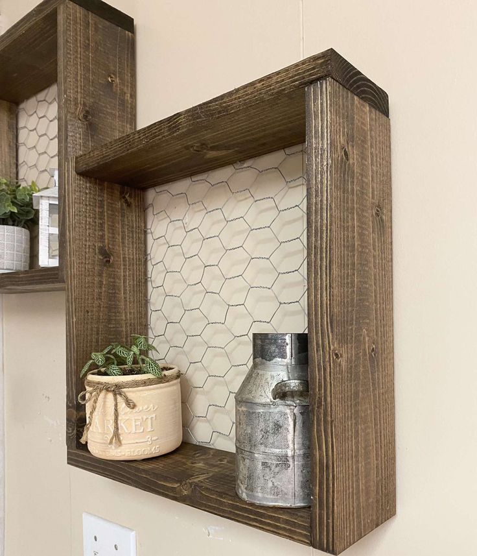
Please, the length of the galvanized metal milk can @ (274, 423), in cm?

13.7 centimetres.

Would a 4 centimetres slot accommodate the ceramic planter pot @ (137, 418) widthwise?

Nope.

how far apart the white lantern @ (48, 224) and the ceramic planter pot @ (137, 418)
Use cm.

28.0 centimetres.

